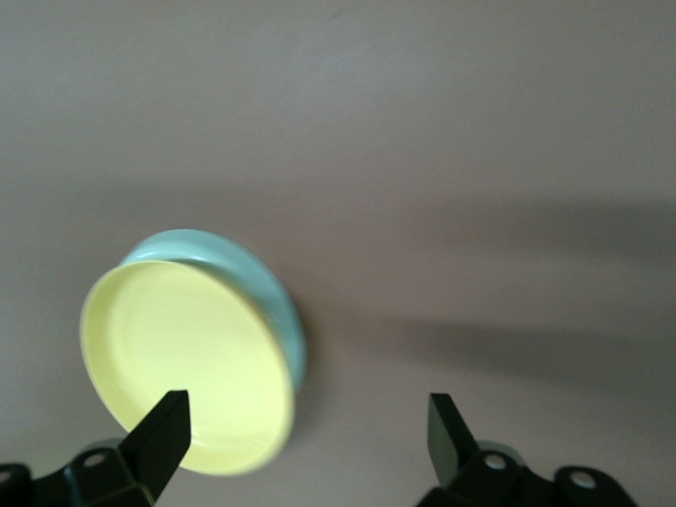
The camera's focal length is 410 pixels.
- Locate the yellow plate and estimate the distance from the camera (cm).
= (186, 364), 33.1 cm
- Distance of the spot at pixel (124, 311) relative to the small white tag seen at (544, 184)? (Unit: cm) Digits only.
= Not in this picture
